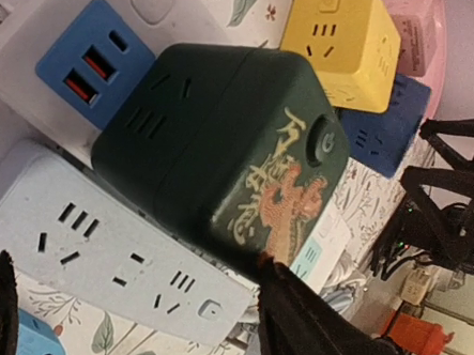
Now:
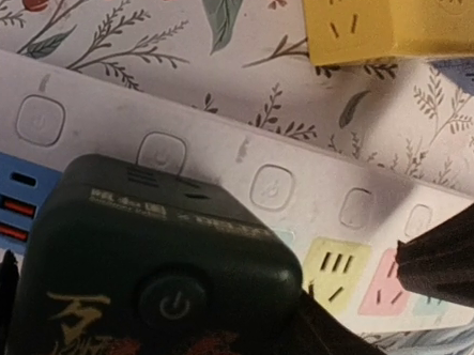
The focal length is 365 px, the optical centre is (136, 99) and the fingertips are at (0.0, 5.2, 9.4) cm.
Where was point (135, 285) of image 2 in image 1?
[314, 122]
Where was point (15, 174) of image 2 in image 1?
[113, 33]
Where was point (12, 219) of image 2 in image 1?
[88, 75]
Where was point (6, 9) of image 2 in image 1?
out of view
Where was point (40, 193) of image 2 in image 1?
[126, 59]
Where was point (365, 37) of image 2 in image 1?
[334, 62]
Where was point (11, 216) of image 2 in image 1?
[89, 71]
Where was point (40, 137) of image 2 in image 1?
[148, 13]
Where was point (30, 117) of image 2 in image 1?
out of view
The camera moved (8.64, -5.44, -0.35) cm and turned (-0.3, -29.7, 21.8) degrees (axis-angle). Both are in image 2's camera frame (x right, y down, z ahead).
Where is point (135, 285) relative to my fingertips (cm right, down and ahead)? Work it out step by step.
Match in image 1: (314, 122)
Lens distortion: too large to triangulate
Estimated depth ≈ 5.8 cm
Right of the camera ≈ 0.0 cm
Down from the camera ≈ 3.3 cm
From the fingertips = (right, down, depth) − fingertips = (0.0, 3.3, 5.8) − (0.0, 5.2, 9.4) = (0.0, -1.9, -3.6) cm
Between the fingers? no
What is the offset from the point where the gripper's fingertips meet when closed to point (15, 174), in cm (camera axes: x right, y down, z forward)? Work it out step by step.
Match in image 1: (113, 33)
Lens distortion: small
With the camera's turn undone = (113, 33) rotated by (0.3, 29.7, -21.8) degrees = (282, 1)
Parallax in x = 282 − 15 = 267 px
Pixels from centre = 282 − 136 = 146 px
Depth = (focal length × move right − pixels from centre × move ahead) / parallax = (365 × 8.64 − 146 × (-0.35)) / 267 = (3153.6 − (-51.1)) / 267 = 3204.7 / 267 = 12.0 cm
Right of the camera ≈ -4.2 cm
Down from the camera ≈ 2.6 cm
From the fingertips = (right, down, depth) − fingertips = (-4.2, 2.6, 12.0) − (0.0, 5.2, 9.4) = (-4.2, -2.6, 2.6) cm
Between the fingers? no
